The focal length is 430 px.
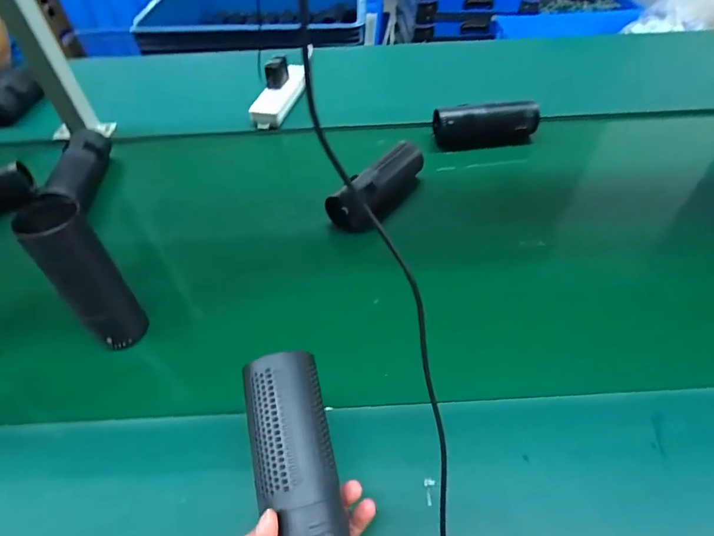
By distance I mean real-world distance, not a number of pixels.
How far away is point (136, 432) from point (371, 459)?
25.8 centimetres

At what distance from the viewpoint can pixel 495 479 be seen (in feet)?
1.199

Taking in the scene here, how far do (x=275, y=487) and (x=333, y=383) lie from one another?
594mm

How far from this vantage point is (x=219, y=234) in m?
0.839

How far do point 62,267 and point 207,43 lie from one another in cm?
96.3

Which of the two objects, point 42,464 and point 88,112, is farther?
point 88,112

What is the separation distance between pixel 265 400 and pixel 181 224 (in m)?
0.610

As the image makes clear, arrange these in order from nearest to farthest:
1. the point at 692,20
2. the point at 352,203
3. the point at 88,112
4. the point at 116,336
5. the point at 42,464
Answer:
the point at 42,464 → the point at 116,336 → the point at 352,203 → the point at 88,112 → the point at 692,20

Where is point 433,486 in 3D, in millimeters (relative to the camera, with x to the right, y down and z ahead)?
(65, 187, 364)

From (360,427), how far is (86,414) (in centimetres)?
44.1

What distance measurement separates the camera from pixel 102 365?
628mm

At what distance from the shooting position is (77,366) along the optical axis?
596 millimetres

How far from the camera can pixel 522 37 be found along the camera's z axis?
1.637 metres

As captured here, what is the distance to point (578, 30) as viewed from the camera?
5.185ft

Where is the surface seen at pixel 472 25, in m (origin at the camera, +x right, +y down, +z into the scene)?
(0.447, -0.935, 1.643)

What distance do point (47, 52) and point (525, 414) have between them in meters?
0.814

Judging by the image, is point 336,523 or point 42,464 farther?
point 42,464

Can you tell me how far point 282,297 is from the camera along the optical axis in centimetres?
87.1

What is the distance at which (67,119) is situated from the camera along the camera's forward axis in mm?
708

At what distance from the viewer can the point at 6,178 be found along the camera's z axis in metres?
0.603

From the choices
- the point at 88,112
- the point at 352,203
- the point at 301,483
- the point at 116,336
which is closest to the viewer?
the point at 301,483

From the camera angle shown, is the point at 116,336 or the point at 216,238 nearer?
the point at 116,336

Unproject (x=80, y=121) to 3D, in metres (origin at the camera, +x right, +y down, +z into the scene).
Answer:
(-0.466, -0.248, 0.718)
